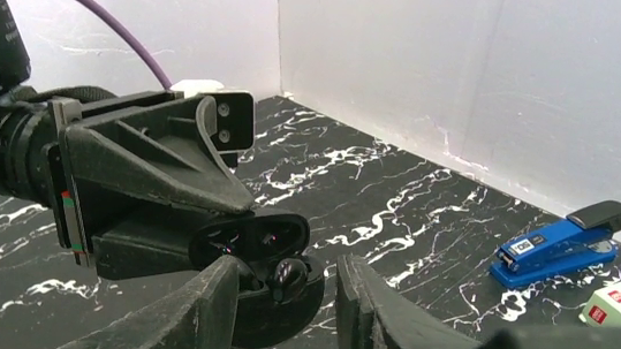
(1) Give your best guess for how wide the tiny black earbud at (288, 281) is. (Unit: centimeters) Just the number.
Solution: 1.2
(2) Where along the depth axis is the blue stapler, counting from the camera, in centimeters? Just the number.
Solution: 45.2
